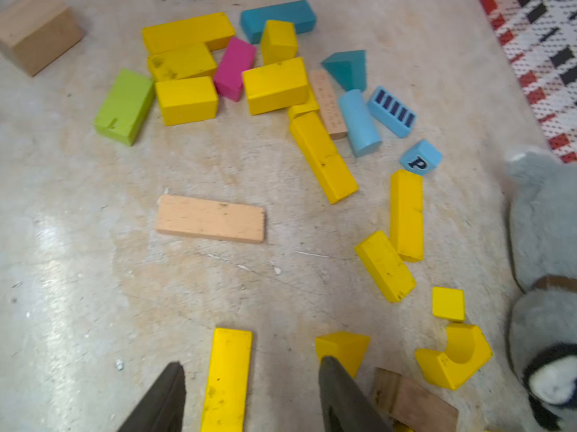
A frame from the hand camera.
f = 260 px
Query: To line up with the plush dog, should the gripper sidestep left or right?
Result: right
Query: Is 4 in forward too far, in the sense that the gripper's fingertips would go past the plush dog?
Result: no
